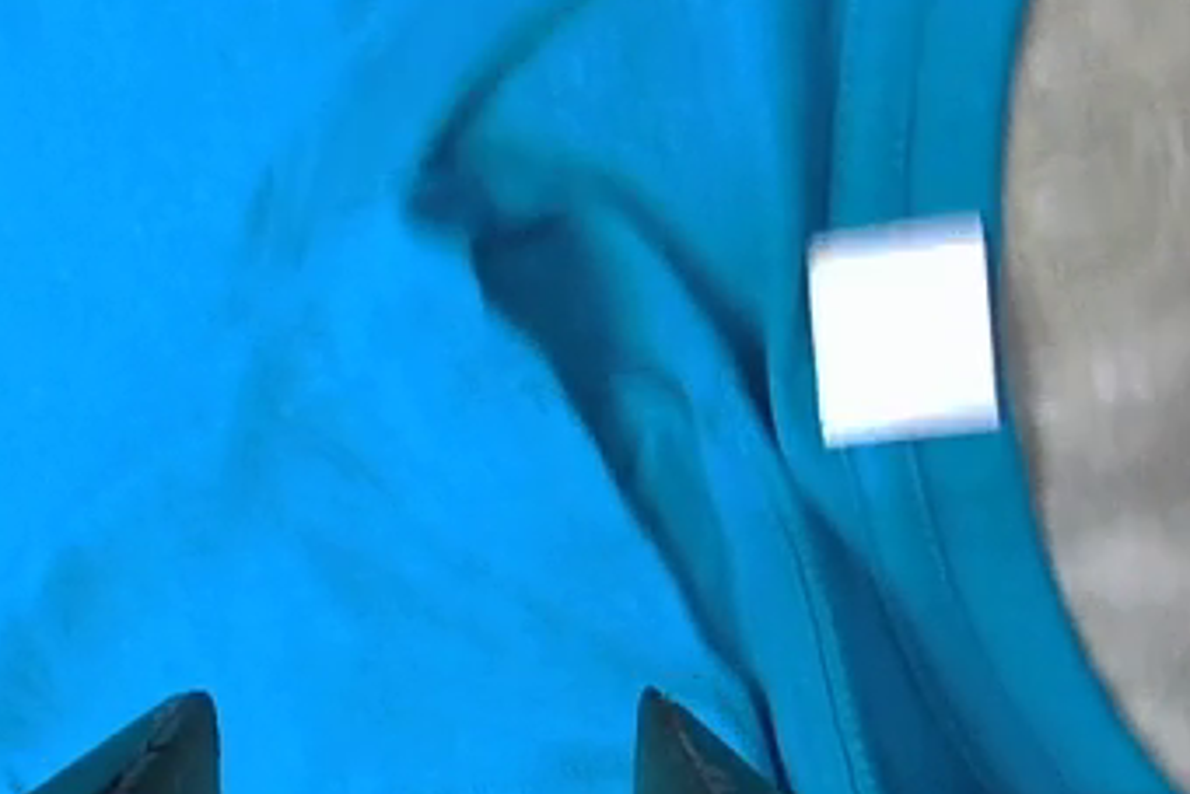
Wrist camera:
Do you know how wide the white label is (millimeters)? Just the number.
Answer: 23
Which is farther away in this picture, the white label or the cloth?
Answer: cloth
